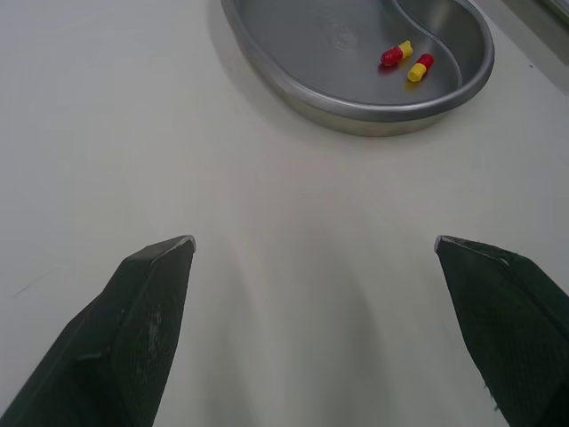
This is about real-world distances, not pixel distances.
How far off is pixel [207, 78] from pixel [259, 390]?
around 141mm
Depth of pixel [137, 284] from the viewer?
around 67mm
What's the depth to pixel [311, 242]?
around 139mm
How far is pixel [383, 187] to pixel [298, 222]?
around 41mm
Depth of pixel [298, 222] minus depth of pixel [160, 335]?
around 69mm
If you stretched a string from pixel [137, 284] straight to pixel [311, 242], how long would it be?
around 82mm
Depth estimate for pixel [259, 390], please.
around 115mm
